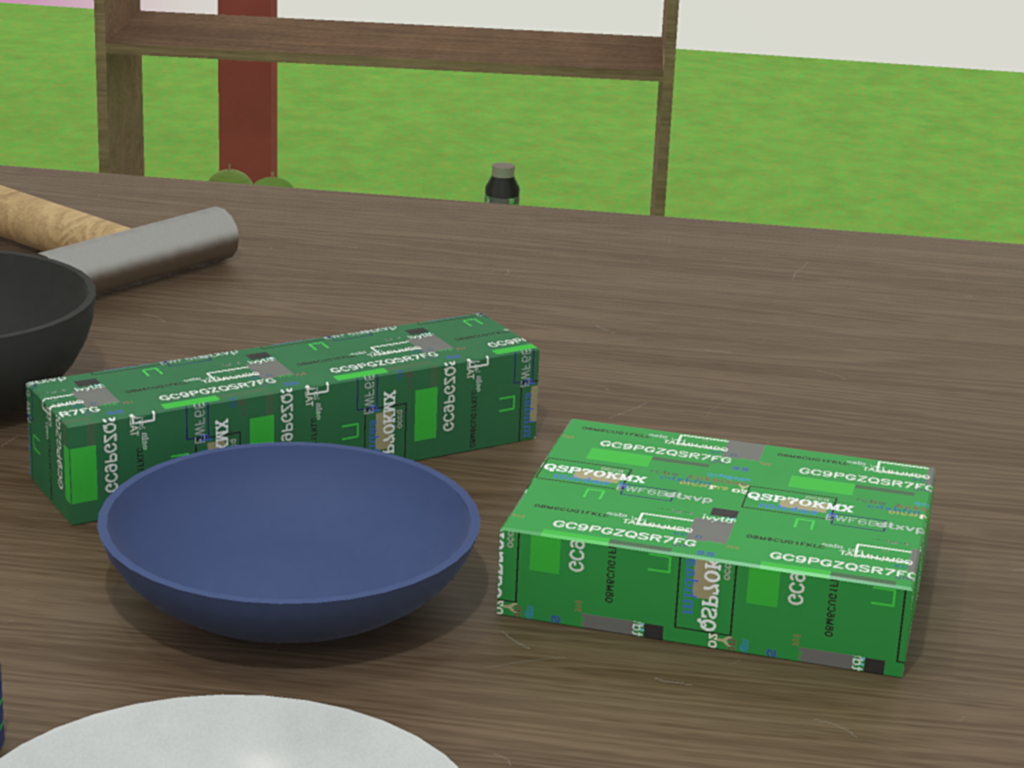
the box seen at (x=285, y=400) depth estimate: 31 inches.
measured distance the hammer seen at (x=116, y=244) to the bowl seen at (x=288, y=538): 11 inches.
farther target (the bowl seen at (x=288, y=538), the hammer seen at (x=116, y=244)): The hammer.
